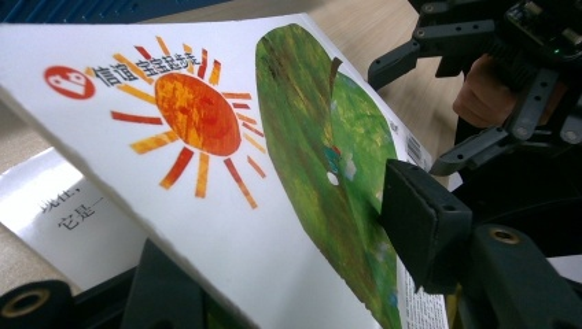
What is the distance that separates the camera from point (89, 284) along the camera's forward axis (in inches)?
3.22

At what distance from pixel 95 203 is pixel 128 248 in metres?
0.017

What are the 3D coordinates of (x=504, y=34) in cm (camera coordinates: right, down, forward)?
(13.4, -8.2, 18.6)

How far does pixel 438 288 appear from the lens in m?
0.073

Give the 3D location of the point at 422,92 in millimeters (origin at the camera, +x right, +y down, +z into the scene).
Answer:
(130, -72, 296)

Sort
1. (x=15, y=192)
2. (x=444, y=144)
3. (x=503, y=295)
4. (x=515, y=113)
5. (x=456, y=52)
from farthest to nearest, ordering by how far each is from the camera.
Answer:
(x=444, y=144) → (x=456, y=52) → (x=515, y=113) → (x=15, y=192) → (x=503, y=295)

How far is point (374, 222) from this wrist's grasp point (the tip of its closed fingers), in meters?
0.029

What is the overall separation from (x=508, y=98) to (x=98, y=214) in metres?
0.252

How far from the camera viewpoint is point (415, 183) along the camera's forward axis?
0.084 meters

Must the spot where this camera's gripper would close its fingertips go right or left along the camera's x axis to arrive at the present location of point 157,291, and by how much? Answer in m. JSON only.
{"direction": "left", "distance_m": 0.033}

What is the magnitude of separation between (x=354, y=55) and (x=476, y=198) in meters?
0.322

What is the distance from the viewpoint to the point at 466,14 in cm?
21.2

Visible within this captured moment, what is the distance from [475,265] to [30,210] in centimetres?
11.4

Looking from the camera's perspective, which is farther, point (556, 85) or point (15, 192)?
point (556, 85)

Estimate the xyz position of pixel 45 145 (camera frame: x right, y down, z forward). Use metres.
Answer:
(-0.075, -0.006, 0.091)

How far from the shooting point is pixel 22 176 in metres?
0.084

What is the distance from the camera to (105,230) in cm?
8.9

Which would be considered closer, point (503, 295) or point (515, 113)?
point (503, 295)

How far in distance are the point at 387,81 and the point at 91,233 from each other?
0.196m

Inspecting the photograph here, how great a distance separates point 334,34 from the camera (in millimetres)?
237

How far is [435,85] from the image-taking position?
0.332 metres

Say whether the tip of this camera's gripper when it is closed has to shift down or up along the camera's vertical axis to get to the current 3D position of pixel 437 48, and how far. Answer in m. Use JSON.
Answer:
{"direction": "up", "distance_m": 0.090}

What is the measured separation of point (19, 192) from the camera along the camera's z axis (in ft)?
0.269

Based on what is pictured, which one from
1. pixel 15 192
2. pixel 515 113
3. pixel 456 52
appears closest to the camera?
pixel 15 192

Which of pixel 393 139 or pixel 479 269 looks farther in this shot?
pixel 393 139

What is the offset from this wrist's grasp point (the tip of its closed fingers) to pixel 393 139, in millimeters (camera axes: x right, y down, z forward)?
(52, -23, 67)
